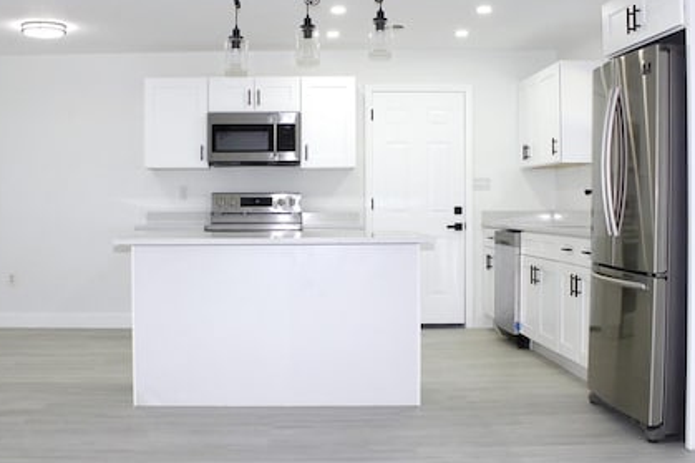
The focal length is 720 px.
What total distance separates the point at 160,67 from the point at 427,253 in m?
2.83

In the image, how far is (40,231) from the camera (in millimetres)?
6210

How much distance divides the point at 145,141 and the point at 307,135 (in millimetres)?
1358

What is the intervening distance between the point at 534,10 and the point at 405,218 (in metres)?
2.03

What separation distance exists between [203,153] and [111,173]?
100 cm

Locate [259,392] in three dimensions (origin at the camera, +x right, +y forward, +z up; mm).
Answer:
(-473, 3869, -857)

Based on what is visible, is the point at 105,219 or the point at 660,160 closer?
the point at 660,160

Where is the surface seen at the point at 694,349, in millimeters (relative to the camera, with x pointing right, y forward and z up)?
(1491, 3271, -505)

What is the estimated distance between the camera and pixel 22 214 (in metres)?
6.20

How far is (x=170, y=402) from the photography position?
3844 millimetres

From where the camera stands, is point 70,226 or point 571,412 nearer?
point 571,412

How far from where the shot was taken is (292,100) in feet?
19.0

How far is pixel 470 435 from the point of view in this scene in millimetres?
3452

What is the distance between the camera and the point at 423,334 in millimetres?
5990

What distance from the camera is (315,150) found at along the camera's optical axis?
5.84m

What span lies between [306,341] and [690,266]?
1861mm

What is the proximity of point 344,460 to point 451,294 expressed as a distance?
3.35m

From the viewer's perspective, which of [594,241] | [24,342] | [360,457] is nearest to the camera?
[360,457]

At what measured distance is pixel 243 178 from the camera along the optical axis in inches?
243

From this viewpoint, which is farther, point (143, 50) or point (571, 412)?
point (143, 50)

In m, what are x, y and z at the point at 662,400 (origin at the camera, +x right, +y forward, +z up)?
(1.39, 3.36, -0.75)

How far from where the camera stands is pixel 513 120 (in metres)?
6.32

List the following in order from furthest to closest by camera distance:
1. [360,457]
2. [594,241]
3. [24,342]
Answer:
1. [24,342]
2. [594,241]
3. [360,457]
